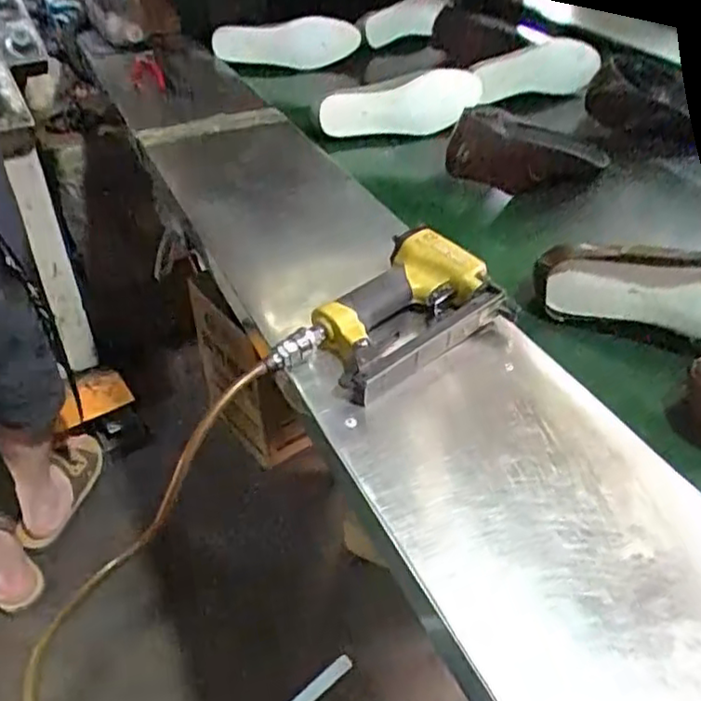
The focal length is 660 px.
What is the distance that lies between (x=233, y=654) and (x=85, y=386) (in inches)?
24.80

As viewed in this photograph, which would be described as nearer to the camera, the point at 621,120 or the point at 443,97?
the point at 621,120

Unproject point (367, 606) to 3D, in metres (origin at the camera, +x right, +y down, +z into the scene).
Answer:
(0.032, 0.476, 1.228)

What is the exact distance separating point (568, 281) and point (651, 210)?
1.331ft

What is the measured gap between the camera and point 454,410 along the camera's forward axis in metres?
0.548

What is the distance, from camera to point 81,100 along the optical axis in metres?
1.566

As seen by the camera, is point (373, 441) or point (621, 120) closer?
point (373, 441)

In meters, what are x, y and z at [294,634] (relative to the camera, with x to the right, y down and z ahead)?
(-0.108, 0.545, 1.268)

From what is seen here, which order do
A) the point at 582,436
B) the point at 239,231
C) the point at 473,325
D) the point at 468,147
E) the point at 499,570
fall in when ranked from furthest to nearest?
the point at 239,231 > the point at 468,147 > the point at 473,325 > the point at 582,436 > the point at 499,570

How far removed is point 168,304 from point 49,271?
0.851 feet

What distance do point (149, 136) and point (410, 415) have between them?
28.11 inches

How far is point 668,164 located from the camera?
3.103 feet

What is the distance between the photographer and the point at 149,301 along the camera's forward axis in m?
1.478

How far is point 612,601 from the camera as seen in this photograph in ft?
1.373

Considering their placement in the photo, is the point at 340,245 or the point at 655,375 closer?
the point at 655,375

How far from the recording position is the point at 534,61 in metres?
1.243

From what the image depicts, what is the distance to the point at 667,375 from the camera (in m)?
0.633

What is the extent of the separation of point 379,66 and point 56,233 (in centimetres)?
80.7

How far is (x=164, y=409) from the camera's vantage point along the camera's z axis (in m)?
1.461

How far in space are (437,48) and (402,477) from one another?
1368mm

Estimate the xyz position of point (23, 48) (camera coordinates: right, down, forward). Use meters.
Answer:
(-0.575, -0.530, 1.161)

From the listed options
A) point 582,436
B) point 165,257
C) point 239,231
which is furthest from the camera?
point 165,257

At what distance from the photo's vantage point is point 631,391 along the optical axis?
642 millimetres
